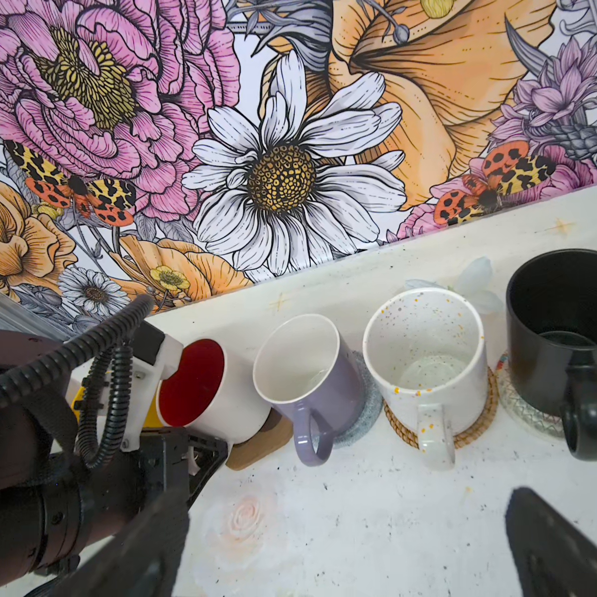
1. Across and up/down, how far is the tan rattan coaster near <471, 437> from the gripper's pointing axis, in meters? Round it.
To line the gripper up with the tan rattan coaster near <471, 437> in its own frame, it should move 0.11m to the right and 0.13m down.
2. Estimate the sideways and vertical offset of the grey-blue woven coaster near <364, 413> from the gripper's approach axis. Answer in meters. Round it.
The alignment correction needed for the grey-blue woven coaster near <364, 413> in the gripper frame is 0.02m to the right and 0.15m down.
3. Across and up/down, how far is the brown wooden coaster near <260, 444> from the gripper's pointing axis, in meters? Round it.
The alignment correction needed for the brown wooden coaster near <260, 444> in the gripper frame is 0.09m to the left and 0.19m down.
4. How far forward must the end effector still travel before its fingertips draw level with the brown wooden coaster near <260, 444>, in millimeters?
Around 205mm forward.
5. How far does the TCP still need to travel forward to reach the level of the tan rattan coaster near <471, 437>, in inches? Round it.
Roughly 6in.
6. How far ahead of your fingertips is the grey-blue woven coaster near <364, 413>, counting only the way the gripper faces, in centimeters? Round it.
I'd say 20cm.
